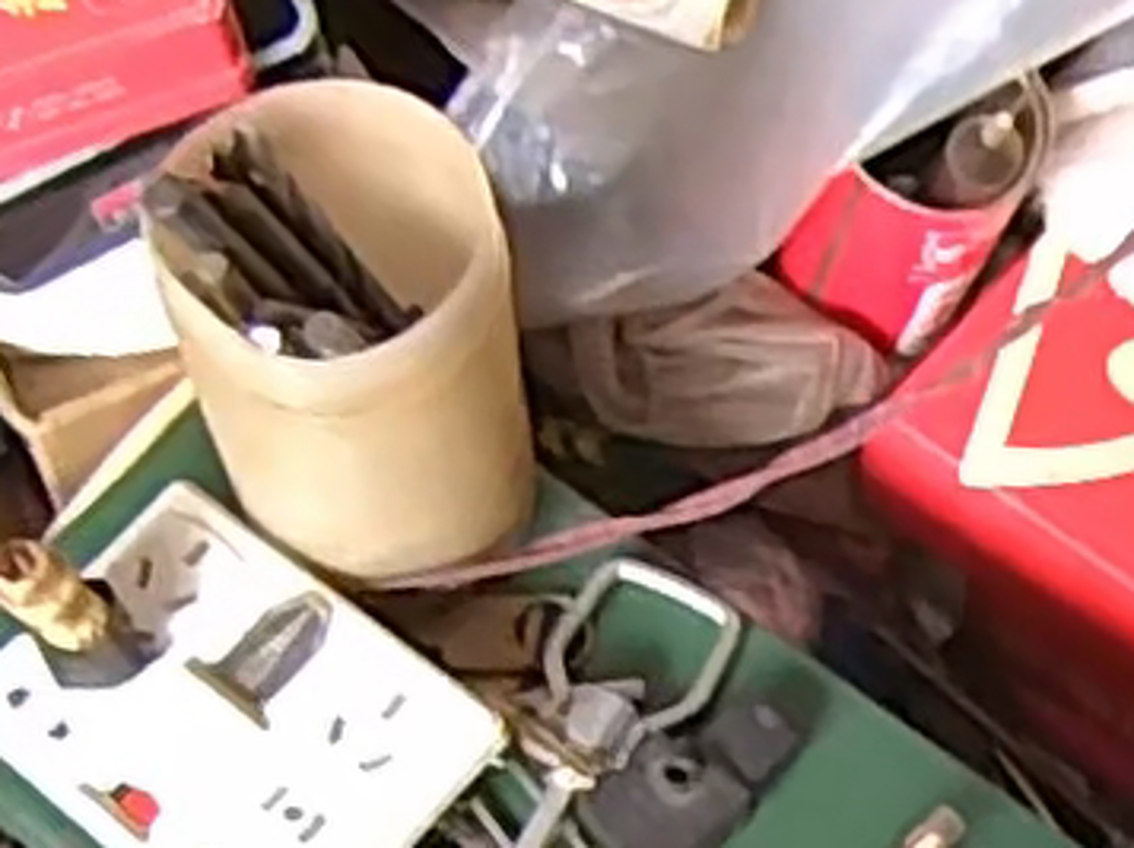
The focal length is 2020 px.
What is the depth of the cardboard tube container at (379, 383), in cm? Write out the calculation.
Edges: (271, 89), (434, 576)
Physical size ≈ 12.2 cm
Size in pixels = √((434 − 271)² + (576 − 89)²) = 514 px
Depth = focal length × physical size / size in pixels = 2020 × 12.2 / 514 = 47.9 cm
